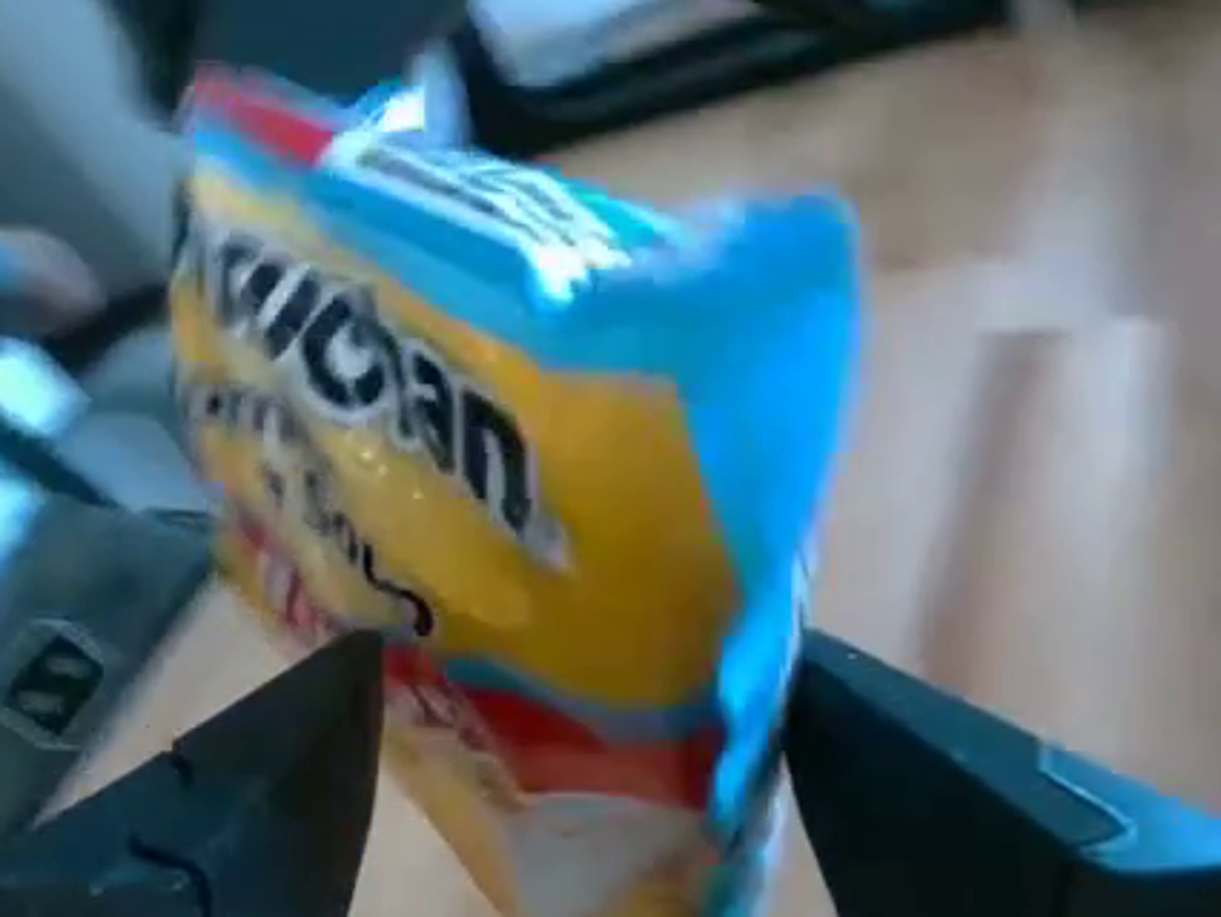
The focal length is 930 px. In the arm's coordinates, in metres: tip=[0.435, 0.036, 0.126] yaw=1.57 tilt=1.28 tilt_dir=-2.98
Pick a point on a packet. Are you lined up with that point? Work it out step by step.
Packet: pixel (528, 482)
Where the gripper would land if it went straight down: (575, 669)
Gap right in the picture ≈ 0.011 m, after correcting for the viewing angle (in raw pixels, the point is left of the landing spot)
Gap up in the picture ≈ -0.009 m, after correcting for the viewing angle (in raw pixels, the point is above the landing spot)
Picture right, in the arm's axes = (cos(yaw), sin(yaw)) = (cos(1.57), sin(1.57)) = (0.001, 1.000)
Picture up, in the arm's axes = (-sin(yaw), cos(yaw)) = (-1.000, 0.001)
Move = gap right · picture right + gap up · picture up = 0.011 · (0.001, 1.000) + (-0.009) · (-1.000, 0.001) = (0.009, 0.011) m
New position = tip + move = (0.435, 0.036) + (0.009, 0.011) = (0.444, 0.047) m
Distance to move = √(0.009² + 0.011²) = 0.014 m
Lined up (within 0.02 m)? 0.014 < 0.02, so yes
